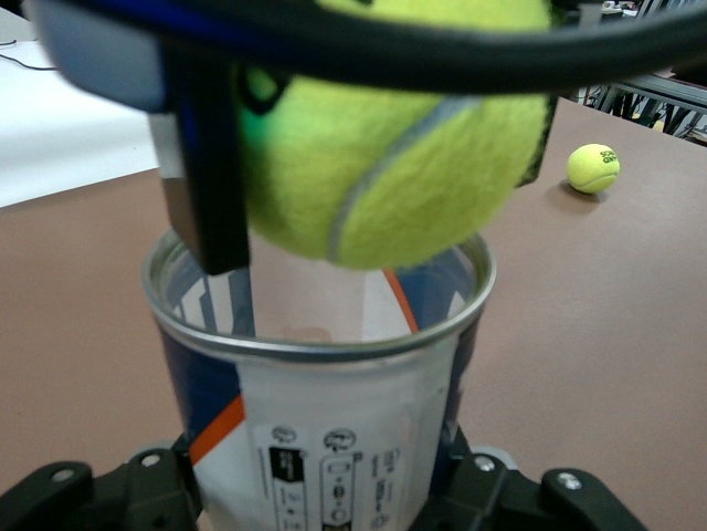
the point at (238, 106) distance from viewpoint: 6 centimetres.
the point at (265, 433) z distance from camera: 8 centimetres.
camera-to-point at (458, 373) distance: 9 centimetres.
3D distance between the point at (265, 433) and the point at (238, 106): 6 centimetres.
range to the point at (409, 496): 10 centimetres.
viewer distance to the point at (542, 245): 49 centimetres.
est. distance the point at (458, 373) to the point at (232, 103): 7 centimetres.
